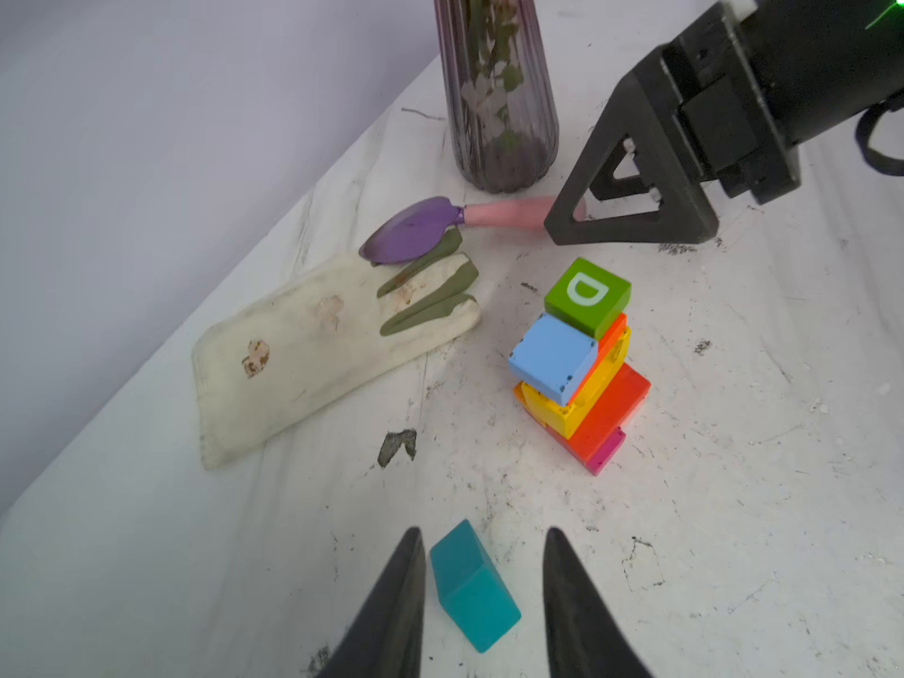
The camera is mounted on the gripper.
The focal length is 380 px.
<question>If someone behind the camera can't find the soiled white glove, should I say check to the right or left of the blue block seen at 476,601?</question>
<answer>left</answer>
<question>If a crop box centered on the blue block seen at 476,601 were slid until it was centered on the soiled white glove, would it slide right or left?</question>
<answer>left</answer>
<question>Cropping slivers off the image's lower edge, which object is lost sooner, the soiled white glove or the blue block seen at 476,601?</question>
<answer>the blue block</answer>
